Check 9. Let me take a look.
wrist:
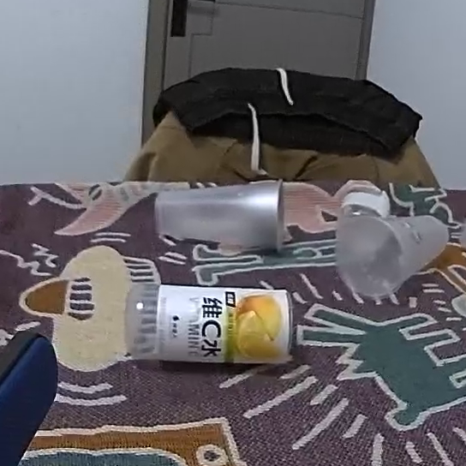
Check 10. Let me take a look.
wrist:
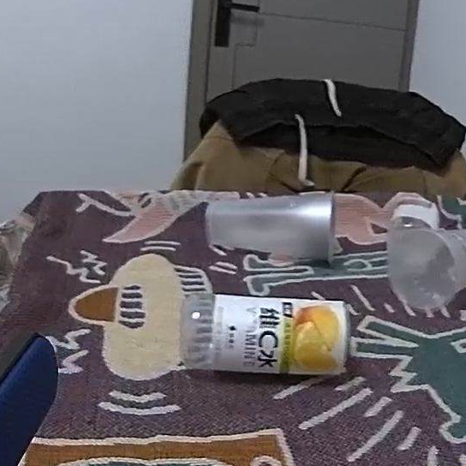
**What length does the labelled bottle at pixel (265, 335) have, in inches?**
5.1 inches

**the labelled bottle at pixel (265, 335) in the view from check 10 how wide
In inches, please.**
2.4 inches

